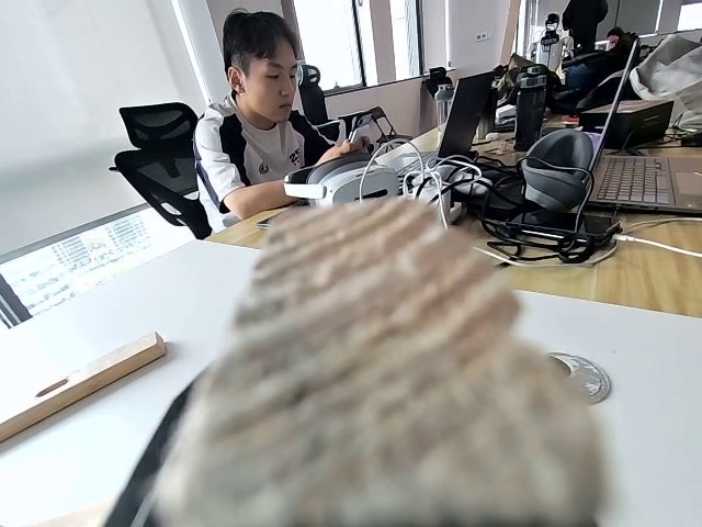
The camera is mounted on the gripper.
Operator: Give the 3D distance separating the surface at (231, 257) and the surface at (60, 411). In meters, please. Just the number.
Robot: 0.350
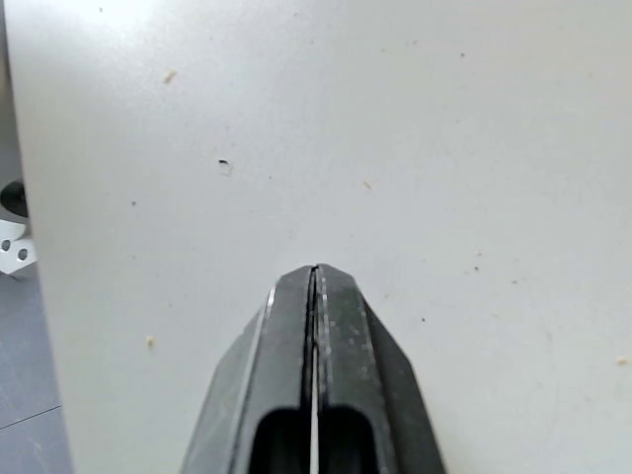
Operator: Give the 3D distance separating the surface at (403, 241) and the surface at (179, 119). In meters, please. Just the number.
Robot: 0.121
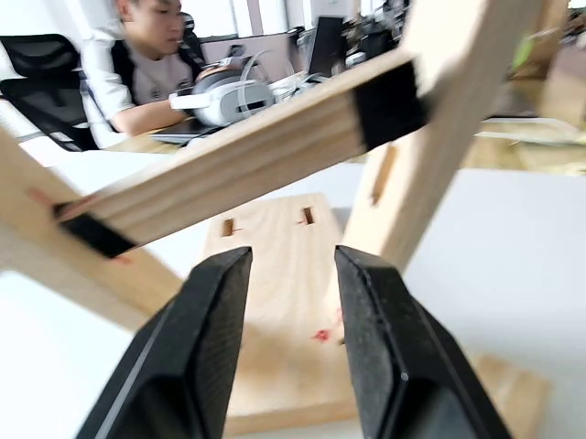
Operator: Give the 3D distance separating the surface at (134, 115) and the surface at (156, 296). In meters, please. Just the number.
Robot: 0.878
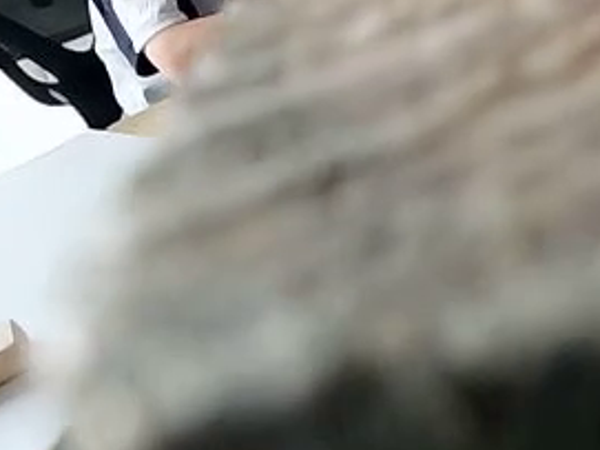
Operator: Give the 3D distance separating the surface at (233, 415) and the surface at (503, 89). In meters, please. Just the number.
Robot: 0.041
